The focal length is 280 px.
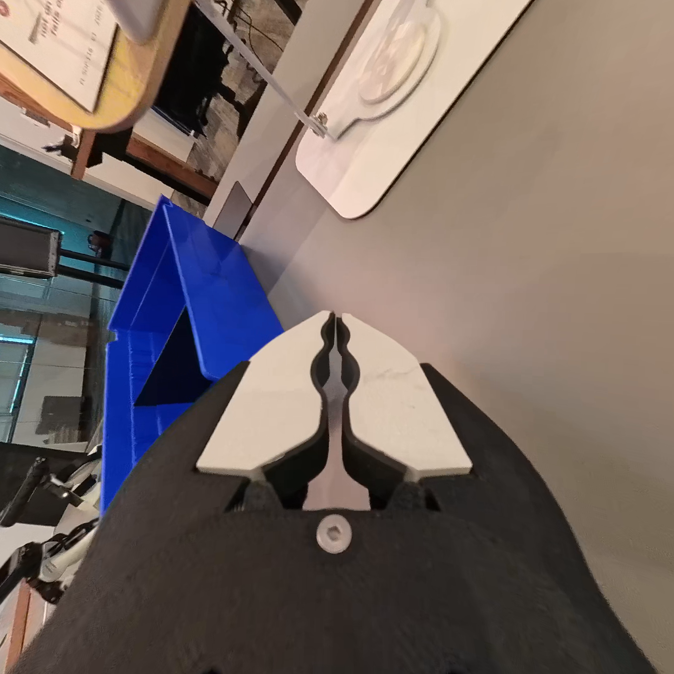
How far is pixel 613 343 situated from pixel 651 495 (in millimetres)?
61

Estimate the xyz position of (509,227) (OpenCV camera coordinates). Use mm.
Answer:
(99, -63, 162)

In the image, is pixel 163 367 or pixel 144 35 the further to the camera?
pixel 163 367

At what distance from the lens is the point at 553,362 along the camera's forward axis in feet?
0.45

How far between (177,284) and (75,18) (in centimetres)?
27.9

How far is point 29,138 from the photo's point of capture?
104.62 inches

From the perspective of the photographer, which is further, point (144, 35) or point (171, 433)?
point (144, 35)

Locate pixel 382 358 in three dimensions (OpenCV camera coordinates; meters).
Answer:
(0.015, 0.007, 0.096)

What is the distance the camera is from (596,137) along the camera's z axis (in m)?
0.14

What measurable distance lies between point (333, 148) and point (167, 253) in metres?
0.24

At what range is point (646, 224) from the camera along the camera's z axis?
0.12 metres

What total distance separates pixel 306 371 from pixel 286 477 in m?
0.03

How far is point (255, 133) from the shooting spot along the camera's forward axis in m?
0.43

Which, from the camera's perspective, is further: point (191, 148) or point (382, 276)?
point (191, 148)

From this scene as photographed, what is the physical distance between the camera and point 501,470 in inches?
2.48

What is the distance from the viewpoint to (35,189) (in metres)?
4.32

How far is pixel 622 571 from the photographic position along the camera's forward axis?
0.364ft

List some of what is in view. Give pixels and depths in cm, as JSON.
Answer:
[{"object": "table", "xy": [510, 255], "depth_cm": 15.9}]
